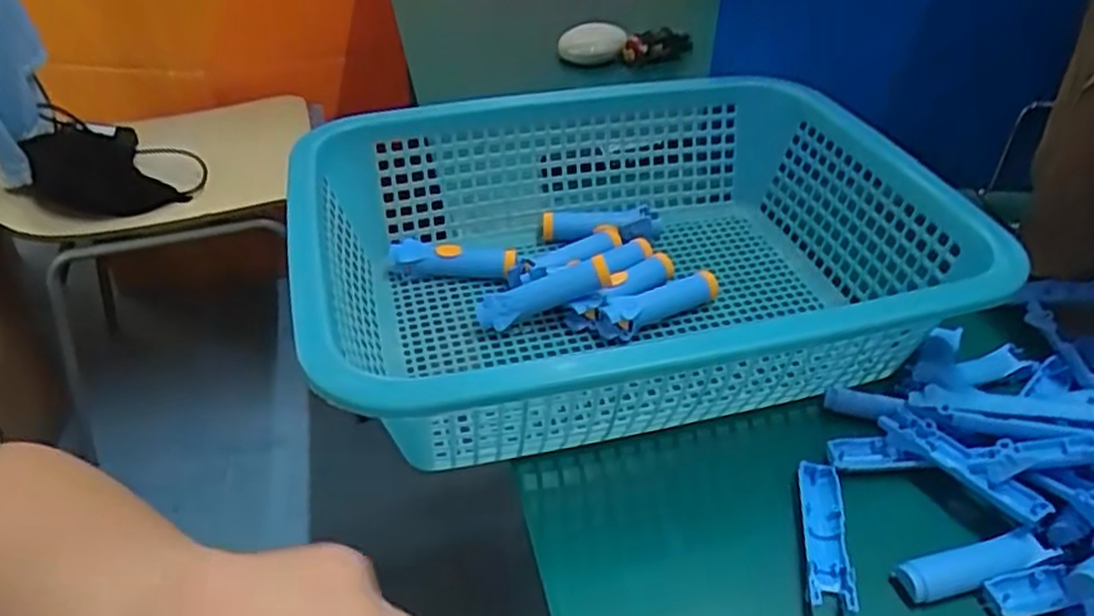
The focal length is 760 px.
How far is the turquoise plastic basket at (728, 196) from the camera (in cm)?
44.5
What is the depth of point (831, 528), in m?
0.341
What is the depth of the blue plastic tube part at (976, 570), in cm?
33.0
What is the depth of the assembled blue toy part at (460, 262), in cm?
49.3
